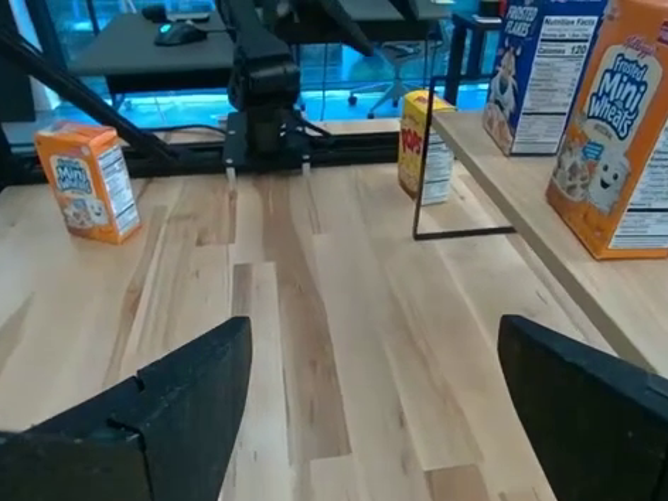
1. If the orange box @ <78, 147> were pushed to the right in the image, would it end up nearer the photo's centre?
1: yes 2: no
1
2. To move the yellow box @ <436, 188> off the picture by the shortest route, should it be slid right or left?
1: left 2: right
2
